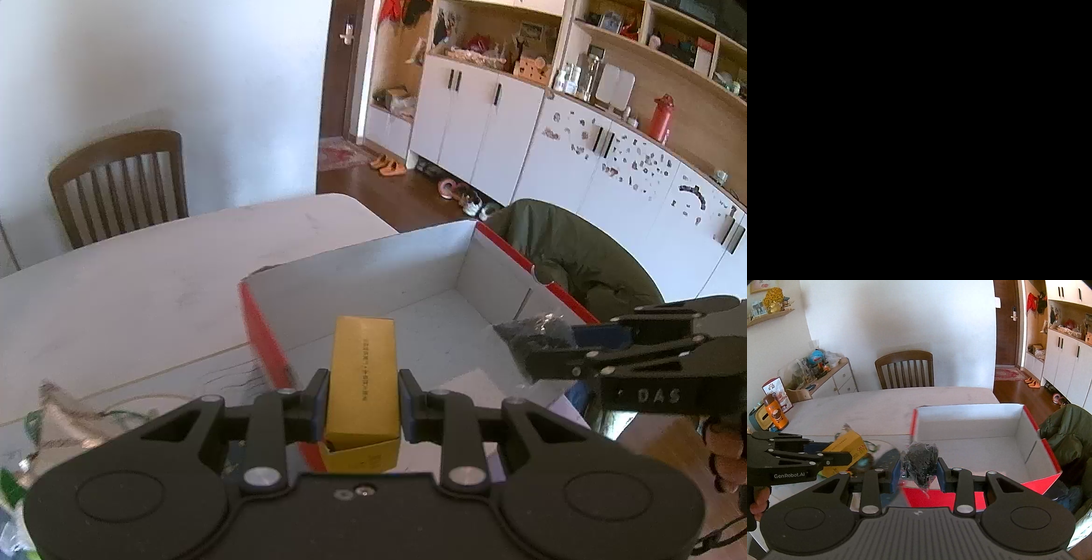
Between point x=926, y=404 and the black bag @ x=920, y=458, the nearer to the camera turns out to be the black bag @ x=920, y=458.
In the comparison between point x=868, y=331 and point x=1031, y=329, the closer to the camera is point x=868, y=331.
The distance separating point x=1031, y=329 and the black bag @ x=920, y=458 is roughly 315 centimeters.
The estimated depth of point x=1009, y=404 from the camera is 35 centimeters.
The distance from the camera to point x=814, y=356 exceeds that to point x=851, y=294 by 22 centimeters.
